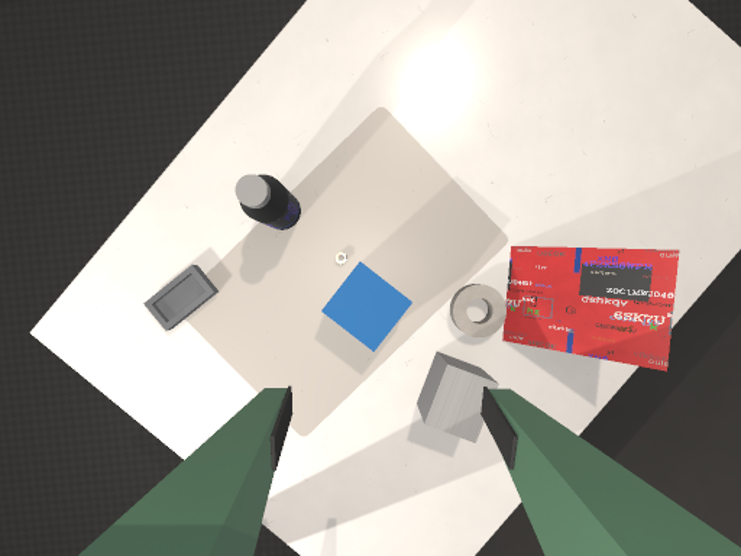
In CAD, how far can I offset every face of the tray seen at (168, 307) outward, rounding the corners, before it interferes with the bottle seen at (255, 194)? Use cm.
10.2
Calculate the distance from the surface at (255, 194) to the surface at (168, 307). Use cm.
22.0
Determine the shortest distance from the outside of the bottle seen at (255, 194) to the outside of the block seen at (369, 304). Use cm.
9.5
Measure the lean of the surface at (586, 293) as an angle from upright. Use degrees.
50
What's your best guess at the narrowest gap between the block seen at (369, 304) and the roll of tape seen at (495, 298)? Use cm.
5.6
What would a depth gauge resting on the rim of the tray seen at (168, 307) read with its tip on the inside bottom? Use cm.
0.8
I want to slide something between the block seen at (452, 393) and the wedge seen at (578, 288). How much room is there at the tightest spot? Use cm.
4.4
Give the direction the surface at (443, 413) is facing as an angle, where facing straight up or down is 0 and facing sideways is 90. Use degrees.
0
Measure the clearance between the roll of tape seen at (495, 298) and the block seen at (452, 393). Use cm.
3.5
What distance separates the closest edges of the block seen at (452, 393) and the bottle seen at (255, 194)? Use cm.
24.2
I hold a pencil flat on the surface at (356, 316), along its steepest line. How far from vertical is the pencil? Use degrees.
90
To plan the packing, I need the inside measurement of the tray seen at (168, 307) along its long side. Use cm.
6.2
